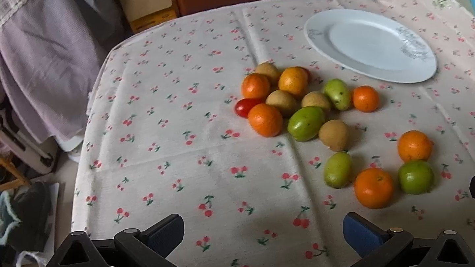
If an object at the centre and the white plate at (372,47) were listed from left to right, would the white plate at (372,47) be listed after or before the centre object? After
To tow the small red tomato at (246,107) over to the round green fruit at (415,175), which way should the robot drag it, left or right? Right
Would it be false to say the round green fruit at (415,175) is to the right of the small red tomato at (246,107) from the camera's view? No
Splitting the image down the middle and listing items per half, on which half's list, left or right, does the oval green fruit at (337,169) not appear? Left
